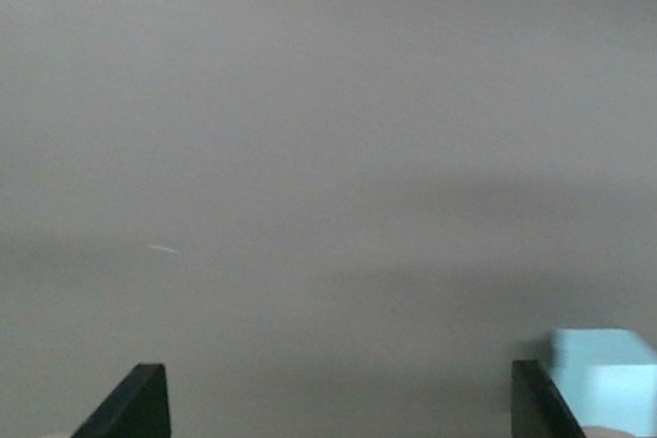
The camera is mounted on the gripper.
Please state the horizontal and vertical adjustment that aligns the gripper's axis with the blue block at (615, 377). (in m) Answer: Move the gripper 0.189 meters right and 0.115 meters down.
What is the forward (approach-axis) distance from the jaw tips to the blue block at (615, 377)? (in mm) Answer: About 272 millimeters along the axis.
